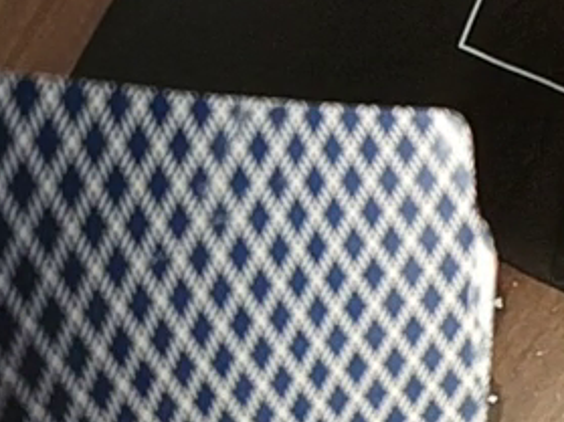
Operator: If I'm looking through this camera, how far away is pixel <383, 75>?
a: 0.272 meters b: 0.189 meters
Robot: a
Operator: Could you estimate how far pixel <233, 406> is from the camera?
a: 0.015 meters b: 0.023 meters c: 0.036 meters d: 0.056 meters
Robot: d
Operator: Is pixel <546, 330> farther from the camera than pixel <478, 255>, or is it the other way around?
a: pixel <546, 330> b: pixel <478, 255>
Robot: a
